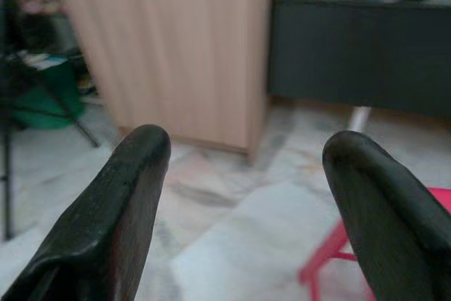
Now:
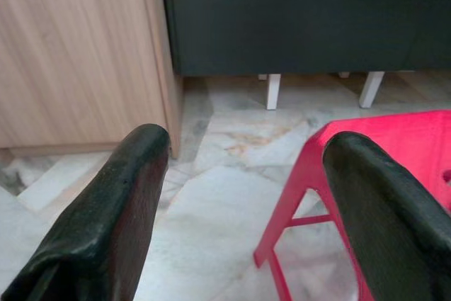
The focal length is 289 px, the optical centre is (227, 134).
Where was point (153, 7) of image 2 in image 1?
[256, 40]
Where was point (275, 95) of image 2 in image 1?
[360, 124]
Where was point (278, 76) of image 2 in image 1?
[365, 107]
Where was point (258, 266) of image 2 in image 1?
[301, 283]
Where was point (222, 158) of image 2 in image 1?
[292, 175]
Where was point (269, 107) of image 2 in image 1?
hidden
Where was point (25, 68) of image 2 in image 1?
[150, 73]
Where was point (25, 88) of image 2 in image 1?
[147, 87]
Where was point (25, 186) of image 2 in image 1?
hidden
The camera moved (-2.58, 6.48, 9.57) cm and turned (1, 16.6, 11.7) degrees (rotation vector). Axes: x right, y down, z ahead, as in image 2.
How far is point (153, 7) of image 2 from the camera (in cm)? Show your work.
In image 1: (256, 40)
Lens distortion: small
With the camera's turn undone = (256, 40) rotated by (-1, -16.6, -11.7) degrees = (152, 48)
Parallax in y = 48 - 7 = 41 px
Pixels from centre = 48 - 134 = -86 px
Depth = (focal length × move down - pixels from centre × move ahead) / parallax = (289 × 6.48 - (-86) × 9.57) / 41 = (1872.72 - (-823.02)) / 41 = 2695.74 / 41 = 65.7 cm
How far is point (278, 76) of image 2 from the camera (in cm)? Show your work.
In image 1: (365, 107)
Lens distortion: small
With the camera's turn undone = (365, 107) rotated by (-1, -16.6, -11.7) degrees = (266, 97)
Parallax in y = 97 - 76 = 21 px
Pixels from centre = 97 - 134 = -37 px
Depth = (focal length × move down - pixels from centre × move ahead) / parallax = (289 × 6.48 - (-37) × 9.57) / 21 = (1872.72 - (-354.09)) / 21 = 2226.81 / 21 = 106.0 cm
